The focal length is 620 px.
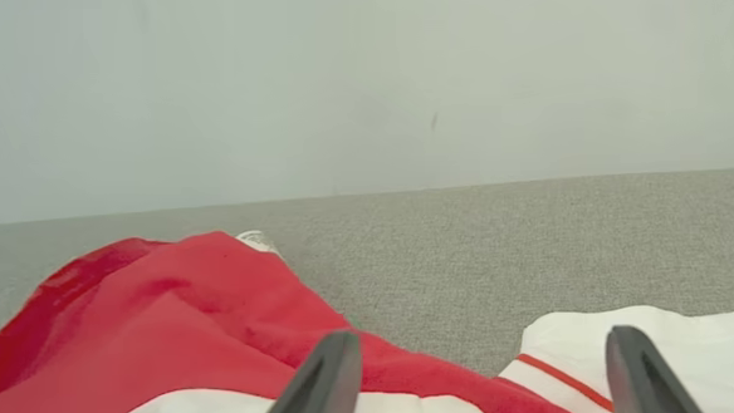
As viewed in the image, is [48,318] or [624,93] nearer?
[48,318]

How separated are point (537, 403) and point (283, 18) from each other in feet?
1.734

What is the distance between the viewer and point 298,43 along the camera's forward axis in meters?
0.662

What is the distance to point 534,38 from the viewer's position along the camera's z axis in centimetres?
59.7

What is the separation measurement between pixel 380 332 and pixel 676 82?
1.430 feet

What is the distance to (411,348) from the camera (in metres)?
0.282

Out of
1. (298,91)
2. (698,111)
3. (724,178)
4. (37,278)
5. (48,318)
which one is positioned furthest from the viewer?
(298,91)

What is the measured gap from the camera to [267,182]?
0.728m

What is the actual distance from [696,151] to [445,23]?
0.275 meters

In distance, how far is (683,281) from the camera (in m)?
0.279

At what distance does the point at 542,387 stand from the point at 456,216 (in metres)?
0.199

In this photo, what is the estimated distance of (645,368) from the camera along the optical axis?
0.297 ft

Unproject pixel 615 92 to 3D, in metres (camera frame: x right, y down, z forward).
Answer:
(0.238, -0.114, 0.592)

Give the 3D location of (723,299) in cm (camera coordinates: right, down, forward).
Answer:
(16.6, 4.0, 26.1)

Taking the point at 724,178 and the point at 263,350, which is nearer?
the point at 263,350

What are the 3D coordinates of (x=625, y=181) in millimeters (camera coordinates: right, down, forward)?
(182, -21, 424)

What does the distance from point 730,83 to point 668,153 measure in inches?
3.35

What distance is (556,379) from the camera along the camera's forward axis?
224 mm

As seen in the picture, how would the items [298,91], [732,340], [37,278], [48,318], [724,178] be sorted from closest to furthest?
[732,340] → [48,318] → [724,178] → [37,278] → [298,91]

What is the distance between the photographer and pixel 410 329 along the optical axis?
11.65 inches

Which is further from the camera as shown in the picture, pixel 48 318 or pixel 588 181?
pixel 588 181

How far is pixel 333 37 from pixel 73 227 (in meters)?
0.288

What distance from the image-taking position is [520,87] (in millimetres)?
616
